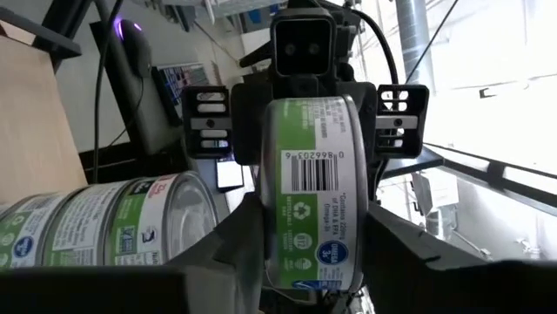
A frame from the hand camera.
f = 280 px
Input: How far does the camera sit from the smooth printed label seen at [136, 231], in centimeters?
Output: 13.2 cm
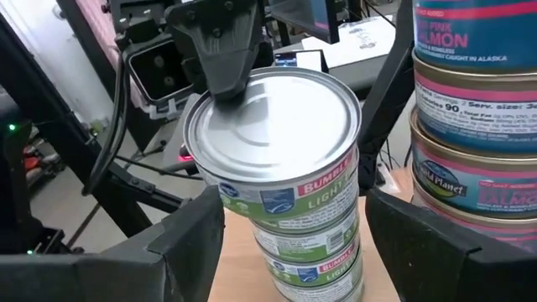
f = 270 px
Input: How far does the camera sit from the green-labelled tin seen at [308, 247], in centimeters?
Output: 17.5 cm
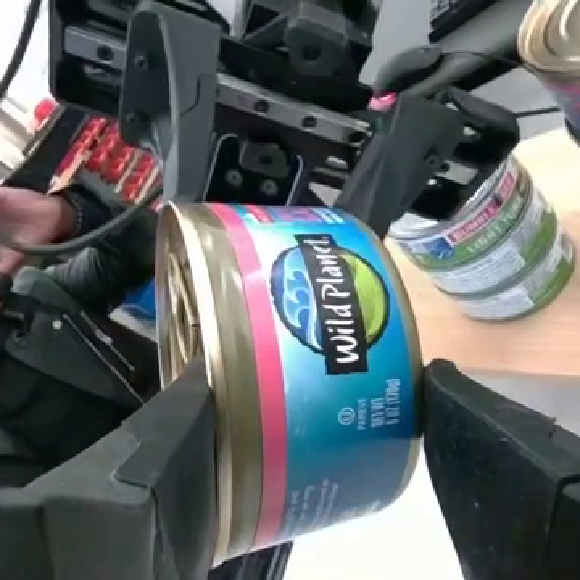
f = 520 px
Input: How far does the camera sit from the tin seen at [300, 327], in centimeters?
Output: 9.3 cm
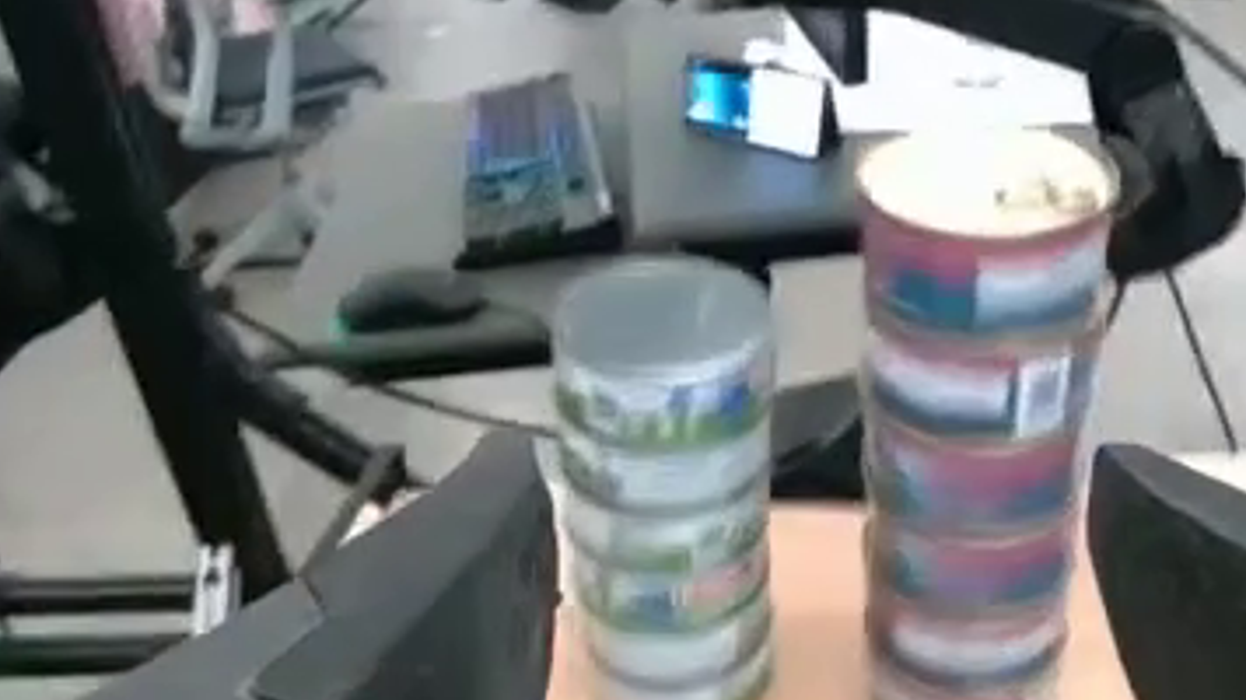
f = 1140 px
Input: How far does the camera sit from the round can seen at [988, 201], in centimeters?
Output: 37.3 cm
